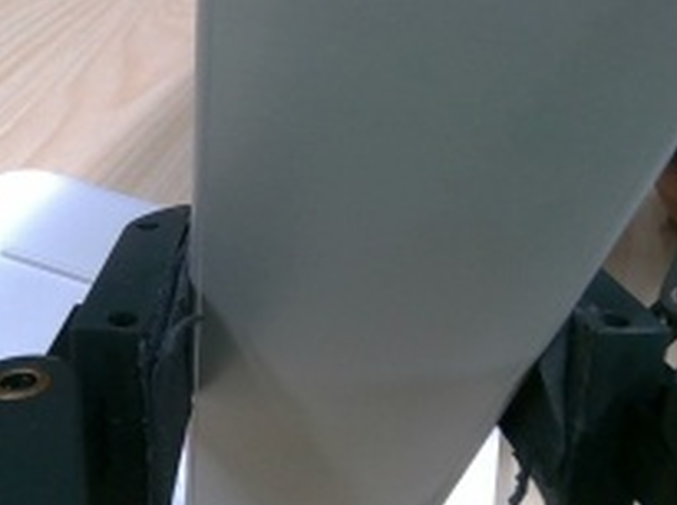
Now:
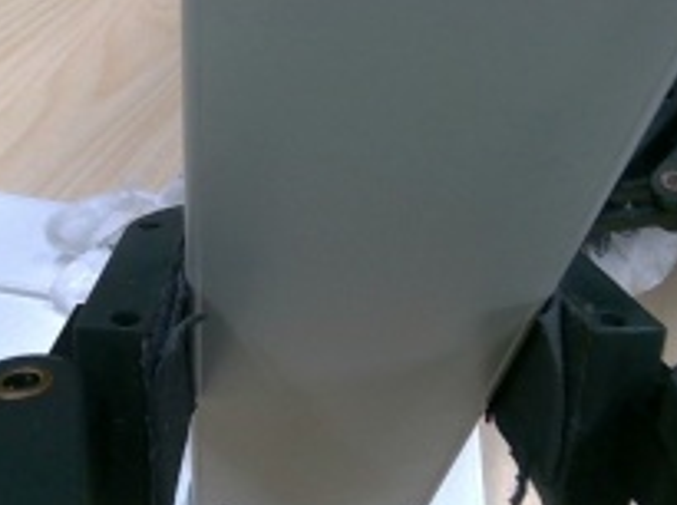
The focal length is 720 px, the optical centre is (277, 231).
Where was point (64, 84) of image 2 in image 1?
[85, 88]
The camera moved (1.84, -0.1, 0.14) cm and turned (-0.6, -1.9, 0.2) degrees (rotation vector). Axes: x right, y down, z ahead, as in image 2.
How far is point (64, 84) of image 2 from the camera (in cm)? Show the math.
Match in image 1: (85, 88)
Lens distortion: small
Corrected for the turn = (85, 88) rotated by (0.6, 1.9, -0.2) degrees = (109, 82)
Shift in x = 109 - 64 = 45 px
Pixels from centre = 109 - 277 = -168 px
Depth = (focal length × move right - pixels from centre × move ahead) / shift = (720 × 1.84 - (-168) × 0.14) / 45 = (1324.8 - (-23.52)) / 45 = 1348.32 / 45 = 30.0 cm
